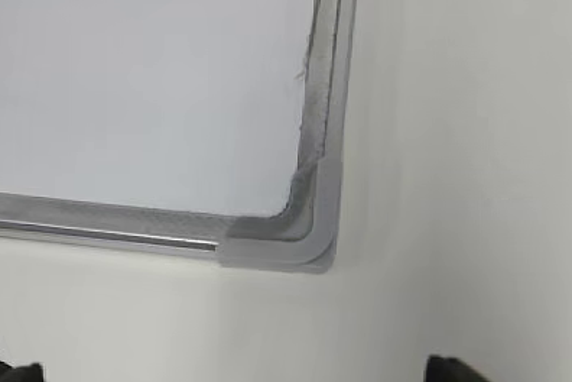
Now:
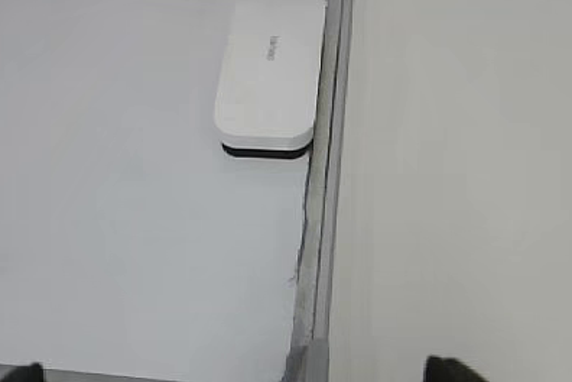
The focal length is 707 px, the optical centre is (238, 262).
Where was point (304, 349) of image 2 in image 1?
[312, 168]
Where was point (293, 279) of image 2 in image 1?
[302, 76]
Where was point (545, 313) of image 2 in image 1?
out of view
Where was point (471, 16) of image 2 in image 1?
out of view
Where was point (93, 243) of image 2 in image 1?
[49, 27]
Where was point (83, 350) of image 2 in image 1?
[49, 170]
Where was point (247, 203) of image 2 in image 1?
out of view
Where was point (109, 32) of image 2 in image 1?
out of view
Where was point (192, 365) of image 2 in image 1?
[181, 188]
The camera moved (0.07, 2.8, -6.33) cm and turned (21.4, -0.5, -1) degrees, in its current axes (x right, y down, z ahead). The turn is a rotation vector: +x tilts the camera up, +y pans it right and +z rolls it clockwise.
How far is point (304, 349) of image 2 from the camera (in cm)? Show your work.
In image 1: (312, 168)
Lens distortion: small
Without the rotation = (312, 168) rotated by (-21.4, 0.5, 1) degrees = (319, 437)
Shift in y = 437 - 349 = 88 px
Pixels from centre = 437 - 262 = 175 px
Depth = (focal length * move down - pixels from centre * move ahead) / shift = (707 * 2.8 - 175 * (-6.33)) / 88 = (1979.6 - (-1107.75)) / 88 = 3087.35 / 88 = 35.1 cm
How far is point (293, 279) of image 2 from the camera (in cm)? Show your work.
In image 1: (302, 76)
Lens distortion: small
Without the rotation = (302, 76) rotated by (-21.4, 0.5, 1) degrees = (307, 346)
Shift in y = 346 - 279 = 67 px
Pixels from centre = 346 - 262 = 84 px
Depth = (focal length * move down - pixels from centre * move ahead) / shift = (707 * 2.8 - 84 * (-6.33)) / 67 = (1979.6 - (-531.72)) / 67 = 2511.32 / 67 = 37.5 cm
